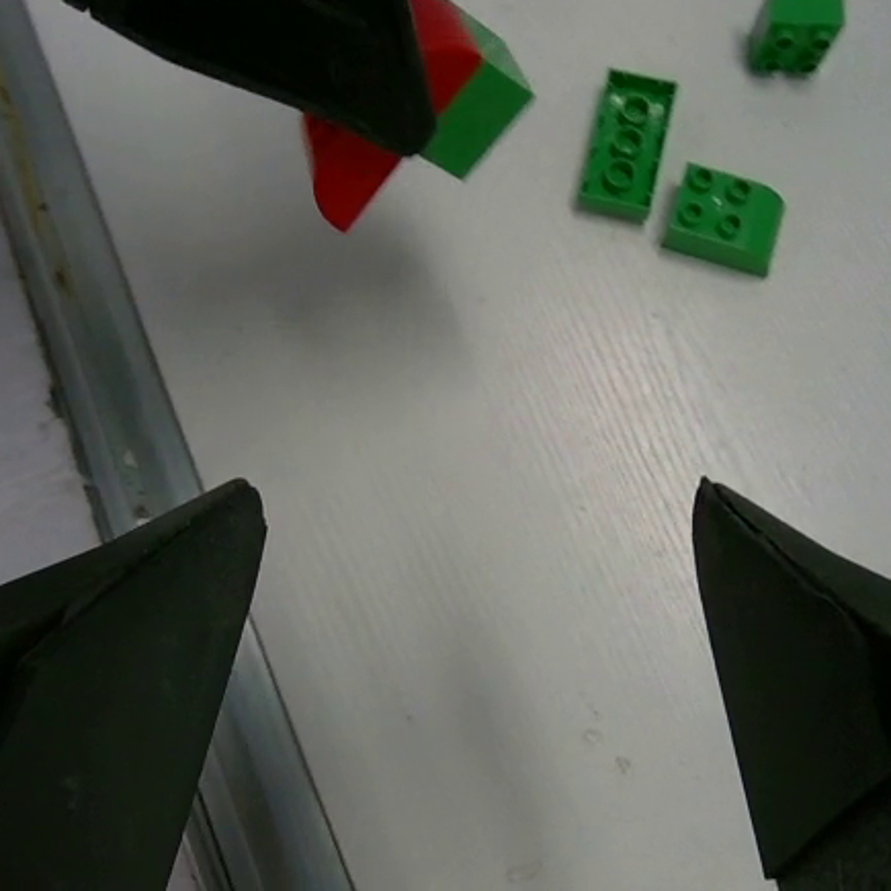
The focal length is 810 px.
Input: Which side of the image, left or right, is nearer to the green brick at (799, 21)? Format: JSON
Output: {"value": "right"}
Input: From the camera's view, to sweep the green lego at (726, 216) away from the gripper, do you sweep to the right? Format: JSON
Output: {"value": "yes"}
